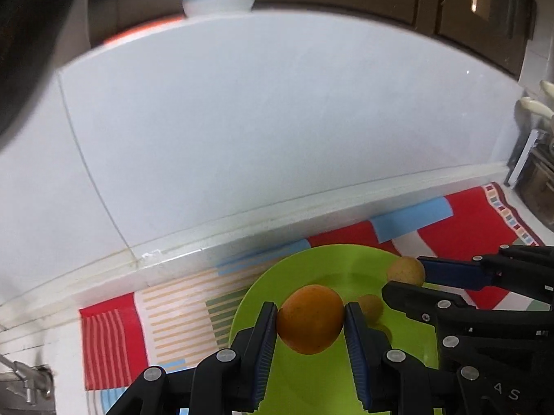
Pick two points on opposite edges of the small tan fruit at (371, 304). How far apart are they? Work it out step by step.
Physical span: about 2.8 cm
Endpoints: (366, 294), (379, 321)
Span in pixels = sqrt((379 - 366)^2 + (321 - 294)^2) = 30 px
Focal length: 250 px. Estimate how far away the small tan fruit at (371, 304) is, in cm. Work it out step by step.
Distance = focal length * physical span / span in pixels = 250 * 2.8 / 30 = 23.3 cm
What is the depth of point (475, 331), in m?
0.088
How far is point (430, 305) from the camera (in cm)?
11.8
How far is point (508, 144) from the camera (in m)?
0.385
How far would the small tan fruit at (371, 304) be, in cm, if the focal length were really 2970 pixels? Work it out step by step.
Distance = focal length * physical span / span in pixels = 2970 * 2.8 / 30 = 277.2 cm
